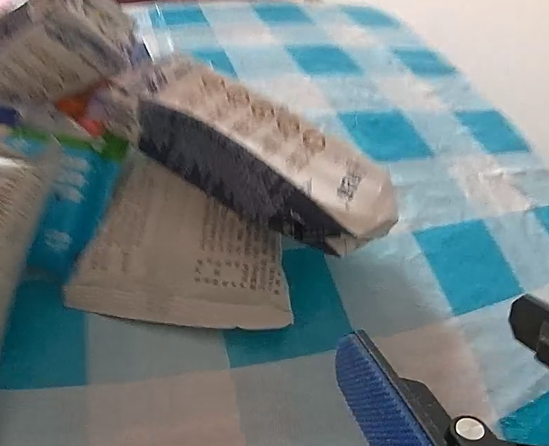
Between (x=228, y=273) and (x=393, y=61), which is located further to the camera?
(x=393, y=61)

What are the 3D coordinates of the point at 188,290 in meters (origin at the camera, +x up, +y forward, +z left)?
(-0.028, 0.173, 0.035)

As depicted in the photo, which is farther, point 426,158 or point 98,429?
point 426,158

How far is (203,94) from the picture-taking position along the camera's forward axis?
7.70 inches

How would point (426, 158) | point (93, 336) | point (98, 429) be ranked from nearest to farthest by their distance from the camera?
point (98, 429) → point (93, 336) → point (426, 158)

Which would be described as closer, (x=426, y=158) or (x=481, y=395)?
(x=481, y=395)

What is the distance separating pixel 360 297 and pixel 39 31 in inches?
7.85

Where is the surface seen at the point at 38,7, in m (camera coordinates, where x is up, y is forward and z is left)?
(0.104, 0.161, 0.105)

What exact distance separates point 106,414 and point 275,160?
0.124 meters

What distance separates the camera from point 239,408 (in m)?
0.154

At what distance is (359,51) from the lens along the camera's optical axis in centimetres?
38.3

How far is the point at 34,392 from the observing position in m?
0.140

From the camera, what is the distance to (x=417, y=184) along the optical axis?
0.259 metres

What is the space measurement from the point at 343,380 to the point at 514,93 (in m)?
0.646

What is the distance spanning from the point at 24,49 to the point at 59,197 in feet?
0.278

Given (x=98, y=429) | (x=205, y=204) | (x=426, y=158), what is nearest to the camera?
(x=98, y=429)

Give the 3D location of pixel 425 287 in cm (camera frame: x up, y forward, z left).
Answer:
(-3.2, 20.7, -7.8)

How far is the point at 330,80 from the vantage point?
0.333m

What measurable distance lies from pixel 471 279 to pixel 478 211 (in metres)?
0.057

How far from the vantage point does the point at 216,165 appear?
18.2 cm

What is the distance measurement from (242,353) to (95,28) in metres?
0.165

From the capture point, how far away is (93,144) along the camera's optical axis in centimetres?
18.4

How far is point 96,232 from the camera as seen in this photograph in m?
0.175
